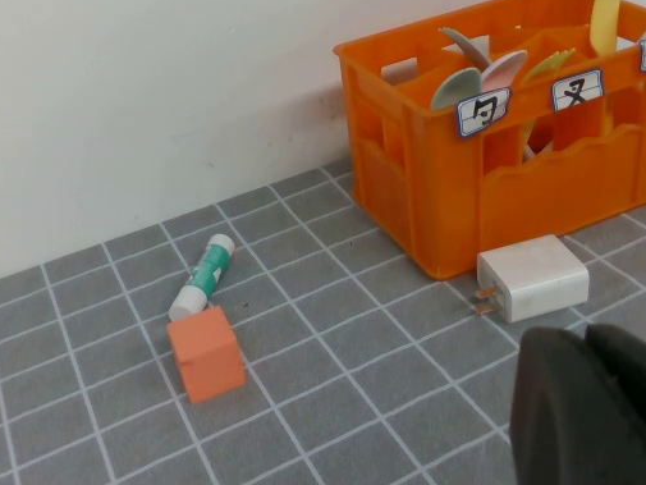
Question: Can I get the width of the white adapter? In mm, please. Just the number.
Answer: 64

Question: will need to grip the orange cube, how wide is it
In mm, please. Just the number.
Answer: 36

Question: Work out how far the white adapter is from the camera's viewpoint. In mm, please. Just the number.
Answer: 483

Question: What's the range from the camera to the orange cube? In mm, please. Just the number.
Answer: 464

